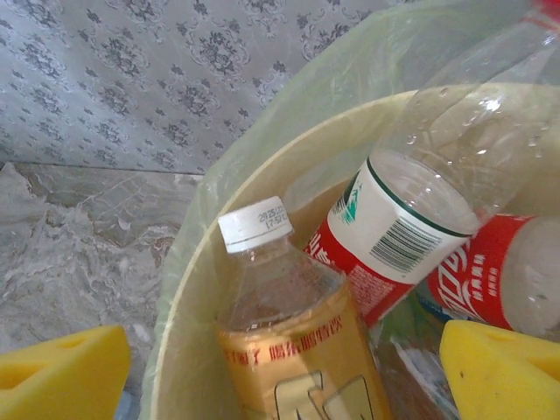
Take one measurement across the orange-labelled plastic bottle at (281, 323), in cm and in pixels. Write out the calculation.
True size ~ 5.9 cm
Endpoints: (221, 344), (354, 300)
Size in the image = sqrt((354 - 221)**2 + (344 - 300)**2) = 140 px
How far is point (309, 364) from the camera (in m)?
0.129
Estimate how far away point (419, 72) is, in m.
0.167
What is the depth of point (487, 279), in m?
0.163
